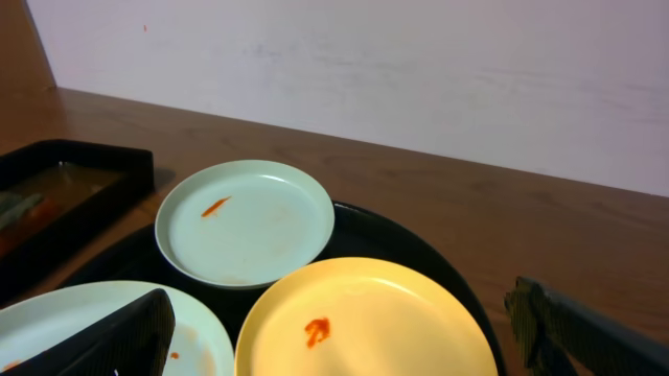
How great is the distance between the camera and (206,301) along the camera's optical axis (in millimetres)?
298

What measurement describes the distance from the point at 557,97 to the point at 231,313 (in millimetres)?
528

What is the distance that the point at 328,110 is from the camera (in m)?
0.638

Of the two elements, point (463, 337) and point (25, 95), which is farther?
point (25, 95)

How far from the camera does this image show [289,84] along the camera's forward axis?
642mm

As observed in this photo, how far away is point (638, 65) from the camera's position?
0.451 m

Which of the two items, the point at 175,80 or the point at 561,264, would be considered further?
the point at 175,80

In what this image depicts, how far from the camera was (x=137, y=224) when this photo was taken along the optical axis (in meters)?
0.396

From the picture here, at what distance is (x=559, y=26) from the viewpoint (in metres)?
0.462

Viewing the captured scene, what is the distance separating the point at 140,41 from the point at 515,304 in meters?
0.852

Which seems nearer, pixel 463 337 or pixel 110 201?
pixel 463 337

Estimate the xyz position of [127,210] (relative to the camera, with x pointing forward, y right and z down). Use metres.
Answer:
(0.420, -0.255, 0.030)

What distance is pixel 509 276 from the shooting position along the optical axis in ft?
1.134

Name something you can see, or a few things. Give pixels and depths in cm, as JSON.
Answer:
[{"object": "back plate", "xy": [246, 221], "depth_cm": 37.6}, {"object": "yellow plate", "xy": [365, 320], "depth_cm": 28.5}]

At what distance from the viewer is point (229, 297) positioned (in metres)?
0.304

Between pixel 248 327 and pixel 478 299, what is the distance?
197 mm

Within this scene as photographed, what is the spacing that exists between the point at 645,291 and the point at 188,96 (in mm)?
805

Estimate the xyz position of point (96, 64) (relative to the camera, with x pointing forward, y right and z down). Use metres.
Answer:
(0.797, -0.557, -0.291)
